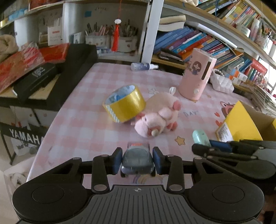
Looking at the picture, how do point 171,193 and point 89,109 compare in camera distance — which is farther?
point 89,109

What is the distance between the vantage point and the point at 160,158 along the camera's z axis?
104 millimetres

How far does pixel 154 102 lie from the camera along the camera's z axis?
25.7 cm

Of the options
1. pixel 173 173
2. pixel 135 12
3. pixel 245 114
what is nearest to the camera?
pixel 173 173

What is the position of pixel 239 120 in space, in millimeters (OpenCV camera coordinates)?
(227, 2, 227)

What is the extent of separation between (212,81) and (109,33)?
577 millimetres

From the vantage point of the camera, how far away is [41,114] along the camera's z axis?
0.832 m

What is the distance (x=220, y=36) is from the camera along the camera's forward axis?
43.4cm

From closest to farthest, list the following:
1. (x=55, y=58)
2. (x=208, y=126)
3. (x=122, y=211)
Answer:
(x=122, y=211) → (x=208, y=126) → (x=55, y=58)

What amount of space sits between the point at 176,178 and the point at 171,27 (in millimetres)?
566

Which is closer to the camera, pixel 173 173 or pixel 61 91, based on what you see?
pixel 173 173

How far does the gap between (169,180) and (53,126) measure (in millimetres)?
273

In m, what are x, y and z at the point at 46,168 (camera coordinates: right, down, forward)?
(-0.169, 0.089, 0.178)

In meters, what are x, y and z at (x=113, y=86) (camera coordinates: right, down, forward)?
(-0.079, -0.102, 0.386)

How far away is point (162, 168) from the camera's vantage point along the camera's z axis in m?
0.095

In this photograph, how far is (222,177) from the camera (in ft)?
0.198

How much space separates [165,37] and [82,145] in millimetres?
558

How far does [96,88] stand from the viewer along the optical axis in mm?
365

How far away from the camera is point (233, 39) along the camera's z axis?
0.512 m

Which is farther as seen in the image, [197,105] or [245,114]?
[197,105]

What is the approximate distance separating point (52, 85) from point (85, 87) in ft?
0.349

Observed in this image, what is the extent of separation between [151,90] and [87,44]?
36.3 cm

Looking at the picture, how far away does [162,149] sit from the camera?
0.256 metres
